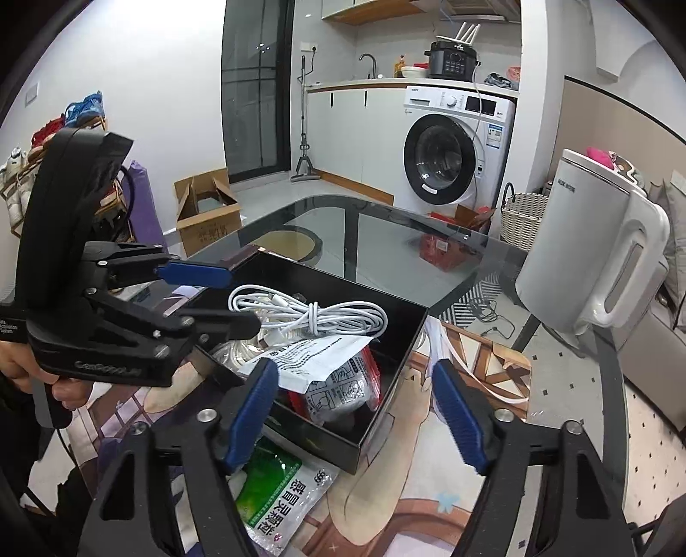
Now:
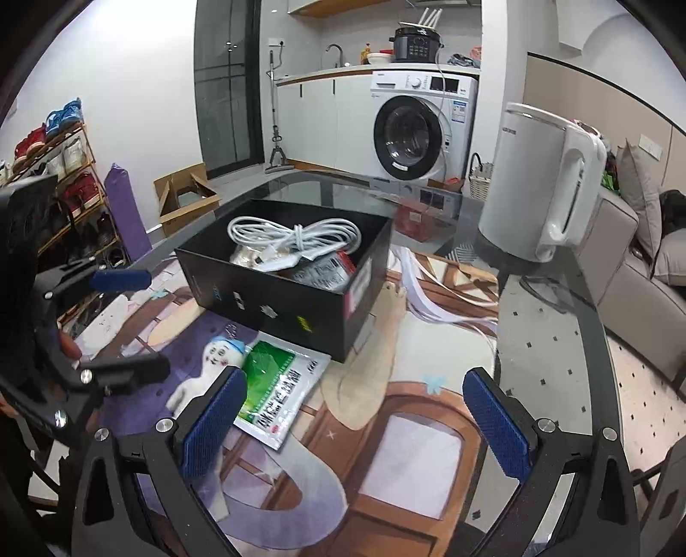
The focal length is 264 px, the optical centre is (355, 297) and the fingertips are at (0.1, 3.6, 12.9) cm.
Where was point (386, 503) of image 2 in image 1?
out of view
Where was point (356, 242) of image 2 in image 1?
[382, 328]
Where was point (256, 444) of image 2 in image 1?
[257, 545]
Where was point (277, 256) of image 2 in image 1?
[284, 345]
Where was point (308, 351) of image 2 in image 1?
[316, 460]
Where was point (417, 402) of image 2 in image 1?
[426, 520]
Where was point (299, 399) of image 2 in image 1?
[303, 512]
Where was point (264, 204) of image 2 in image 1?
[275, 261]
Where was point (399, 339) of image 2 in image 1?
[418, 447]
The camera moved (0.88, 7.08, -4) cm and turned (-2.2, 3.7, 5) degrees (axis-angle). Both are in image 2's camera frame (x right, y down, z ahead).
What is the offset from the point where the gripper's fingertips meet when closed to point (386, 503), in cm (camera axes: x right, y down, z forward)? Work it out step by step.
Same point in image 1: out of view, so can't triangulate
Depth ~ 12.5 cm
Right of the camera ~ 1.9 cm
Down from the camera ~ 12.7 cm
From the fingertips = (right, down, depth) - fingertips = (1.9, 12.7, 12.5) - (0.1, 3.6, 12.9) = (1.8, 9.1, -0.4) cm
Between the fingers? no
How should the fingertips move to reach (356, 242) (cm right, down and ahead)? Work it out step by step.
Same point in image 1: (382, 328)
Lens distortion: small
Without the rotation = (382, 328) rotated by (2.2, -3.7, -5) degrees = (367, 316)
Shift in y = 316 - 242 = 74 px
Pixels from centre = 316 - 297 = 19 px
Depth = (focal length * move down - pixels from centre * move ahead) / shift = (264 * 7.08 - 19 * (-4)) / 74 = (1869.12 - (-76)) / 74 = 1945.12 / 74 = 26.3 cm
Right of the camera = (x - centre x) * depth / focal length = (356 - 355) * 26.3 / 264 = 0.1 cm
Down from the camera = (y - centre y) * depth / focal length = (242 - 297) * 26.3 / 264 = -5.5 cm
From the fingertips = (right, down, depth) - fingertips = (0.1, -5.5, 26.3) - (0.1, 3.6, 12.9) = (0.0, -9.1, 13.4) cm
Between the fingers? no
